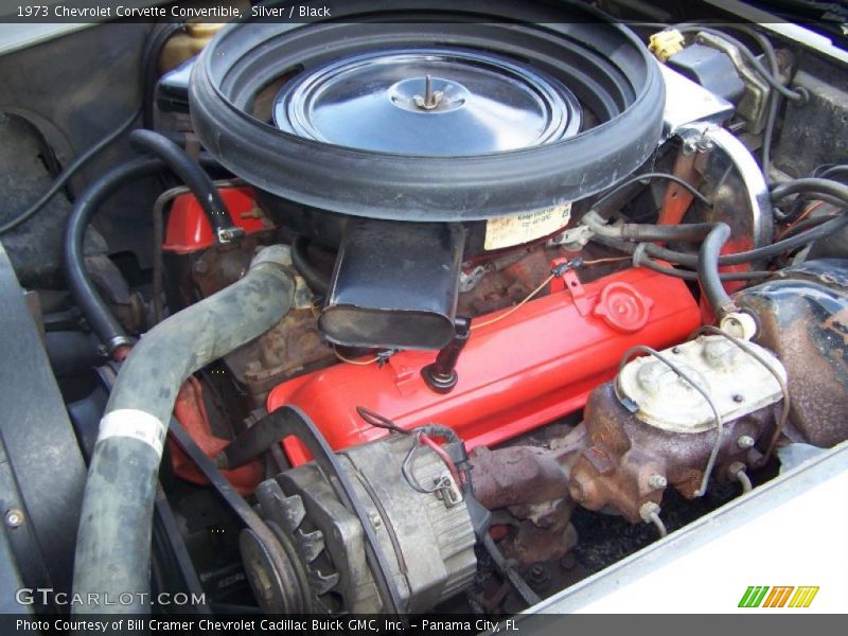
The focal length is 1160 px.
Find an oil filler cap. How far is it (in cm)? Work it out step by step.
Location: (623, 307)
Endpoints: (600, 297), (647, 318)
Span in the image = sqrt((647 - 600)**2 + (318 - 297)**2) = 51 px
Physical span ~ 5.5 cm
Distance from the camera = focal length * physical span / span in the image = 1160 * 5.5 / 51 = 125.1 cm
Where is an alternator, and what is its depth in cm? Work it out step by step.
Location: (338, 533)
Endpoints: (243, 554), (470, 516)
Span in the image = sqrt((470 - 243)**2 + (554 - 516)**2) = 230 px
Physical span ~ 19.1 cm
Distance from the camera = focal length * physical span / span in the image = 1160 * 19.1 / 230 = 96.3 cm
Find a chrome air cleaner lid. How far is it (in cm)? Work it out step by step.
Location: (428, 104)
Endpoints: (276, 102), (579, 106)
Span in the image = sqrt((579 - 276)**2 + (106 - 102)**2) = 303 px
Physical span ~ 30.7 cm
Distance from the camera = focal length * physical span / span in the image = 1160 * 30.7 / 303 = 117.5 cm
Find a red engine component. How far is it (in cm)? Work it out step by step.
Location: (502, 365)
Endpoints: (283, 441), (696, 304)
Span in the image = sqrt((696 - 283)**2 + (441 - 304)**2) = 435 px
Physical span ~ 45.3 cm
Distance from the camera = focal length * physical span / span in the image = 1160 * 45.3 / 435 = 120.8 cm
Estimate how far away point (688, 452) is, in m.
1.079
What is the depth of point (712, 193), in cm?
131.3
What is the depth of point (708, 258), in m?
1.200
